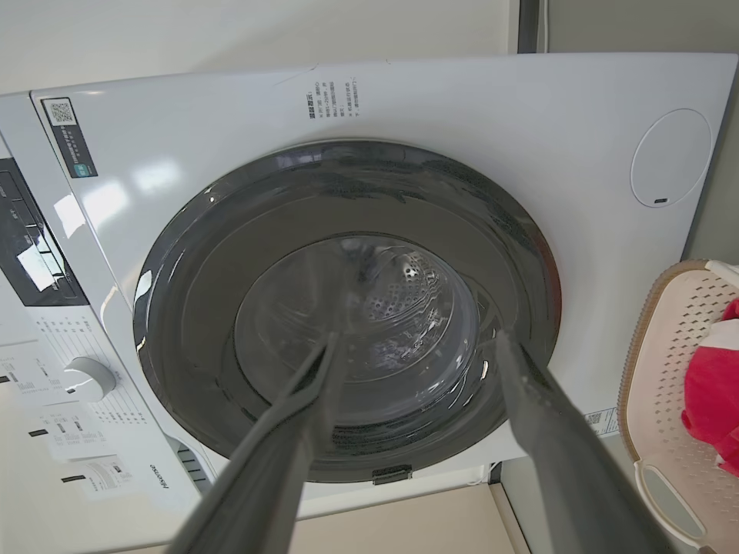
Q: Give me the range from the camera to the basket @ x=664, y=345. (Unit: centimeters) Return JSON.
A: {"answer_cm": 33.8}
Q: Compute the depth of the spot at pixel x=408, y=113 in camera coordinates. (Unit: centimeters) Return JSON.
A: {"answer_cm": 31.4}
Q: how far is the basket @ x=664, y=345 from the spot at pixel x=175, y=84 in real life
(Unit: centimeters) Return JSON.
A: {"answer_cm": 50.4}
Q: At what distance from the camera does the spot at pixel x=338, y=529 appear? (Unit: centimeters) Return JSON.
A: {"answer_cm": 115.5}
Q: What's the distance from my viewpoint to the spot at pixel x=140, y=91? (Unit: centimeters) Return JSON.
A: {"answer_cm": 31.3}
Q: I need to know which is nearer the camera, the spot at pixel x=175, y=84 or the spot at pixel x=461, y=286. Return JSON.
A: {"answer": "spot at pixel x=175, y=84"}
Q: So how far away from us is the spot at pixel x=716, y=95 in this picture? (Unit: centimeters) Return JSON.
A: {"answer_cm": 30.2}
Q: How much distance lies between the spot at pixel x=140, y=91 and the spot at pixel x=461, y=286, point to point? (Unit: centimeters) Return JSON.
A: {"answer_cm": 33.0}
